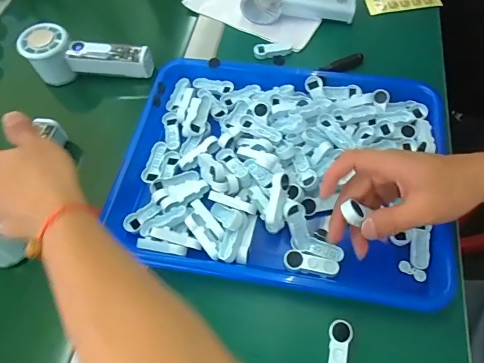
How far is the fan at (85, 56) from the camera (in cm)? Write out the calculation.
Edge pixels: (16, 41), (152, 75)
Actual size ≈ 18.1 cm
Apparent size = √((152 − 16)² + (75 − 41)²) = 140 px
Focal length ≈ 390 px
Distance = focal length × actual size / apparent size = 390 × 18.1 / 140 = 50.4 cm
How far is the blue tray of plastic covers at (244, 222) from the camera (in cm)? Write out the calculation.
Edge pixels: (108, 194), (457, 251)
Actual size ≈ 37.2 cm
Apparent size = √((457 − 108)² + (251 − 194)²) = 354 px
Distance = focal length × actual size / apparent size = 390 × 37.2 / 354 = 41.0 cm
